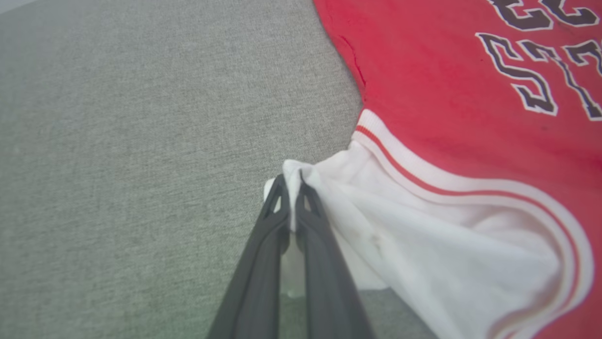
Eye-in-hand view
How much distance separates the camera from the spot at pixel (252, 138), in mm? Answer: around 132 millimetres
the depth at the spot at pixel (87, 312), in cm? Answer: around 10.0 centimetres
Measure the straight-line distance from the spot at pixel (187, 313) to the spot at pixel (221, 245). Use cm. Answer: around 3.0 centimetres
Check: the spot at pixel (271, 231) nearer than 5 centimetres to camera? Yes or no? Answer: no
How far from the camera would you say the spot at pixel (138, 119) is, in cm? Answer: around 14.1 centimetres
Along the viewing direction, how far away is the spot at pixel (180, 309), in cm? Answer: around 10.0 centimetres
